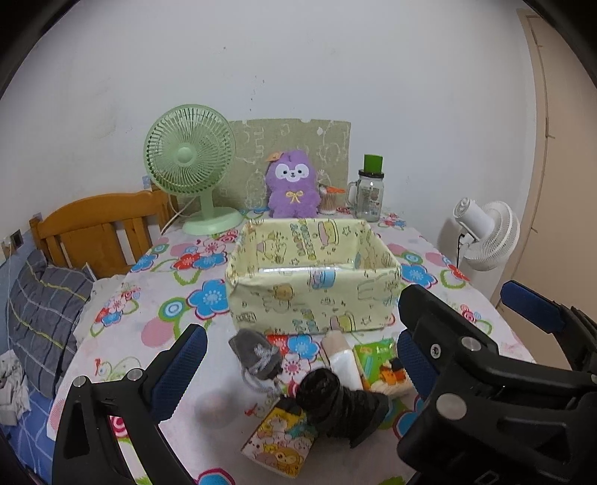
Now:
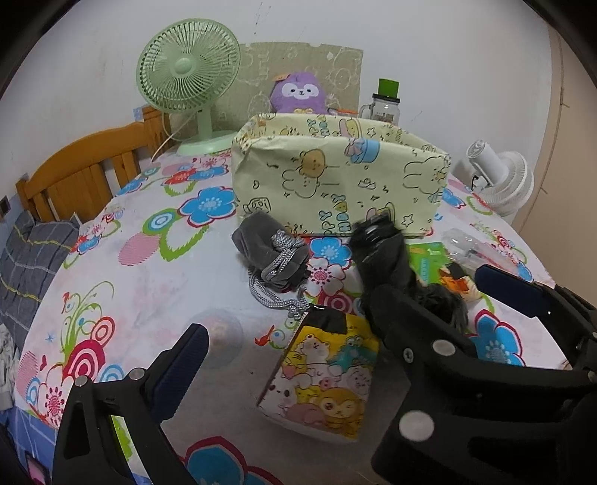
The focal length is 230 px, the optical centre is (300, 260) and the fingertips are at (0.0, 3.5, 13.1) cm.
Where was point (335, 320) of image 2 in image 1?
[295, 406]
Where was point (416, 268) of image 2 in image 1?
[362, 365]
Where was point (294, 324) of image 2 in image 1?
[271, 403]
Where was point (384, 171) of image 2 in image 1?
[340, 292]
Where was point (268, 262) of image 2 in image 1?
[252, 363]
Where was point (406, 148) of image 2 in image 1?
[359, 272]
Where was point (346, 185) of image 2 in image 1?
[311, 303]
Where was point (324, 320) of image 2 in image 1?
[288, 405]
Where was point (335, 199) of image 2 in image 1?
[304, 312]
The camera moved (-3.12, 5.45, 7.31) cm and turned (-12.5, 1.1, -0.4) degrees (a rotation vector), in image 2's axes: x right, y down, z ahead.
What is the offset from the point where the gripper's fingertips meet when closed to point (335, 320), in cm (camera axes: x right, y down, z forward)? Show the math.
In image 1: (295, 406)
Lens distortion: too large to triangulate
Estimated depth ≈ 12.8 cm
Right of the camera = (x − centre x) × depth / focal length = (335 − 300) × 12.8 / 230 = 1.9 cm
Down from the camera = (y − centre y) × depth / focal length = (320 − 260) × 12.8 / 230 = 3.3 cm
From the fingertips = (right, down, depth) − fingertips = (1.9, 3.3, 12.8) − (0.0, 3.5, 13.1) = (1.9, -0.2, -0.3) cm
If I closed now, would that point be between the fingertips? maybe
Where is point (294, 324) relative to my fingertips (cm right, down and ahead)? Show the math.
In image 1: (271, 403)
Lens distortion: too large to triangulate
Estimated depth ≈ 15.4 cm
Right of the camera = (x − centre x) × depth / focal length = (294 − 300) × 15.4 / 230 = -0.4 cm
Down from the camera = (y − centre y) × depth / focal length = (324 − 260) × 15.4 / 230 = 4.3 cm
From the fingertips = (right, down, depth) − fingertips = (-0.4, 4.3, 15.4) − (0.0, 3.5, 13.1) = (-0.4, 0.8, 2.3) cm
If I closed now, would that point be between the fingertips? no
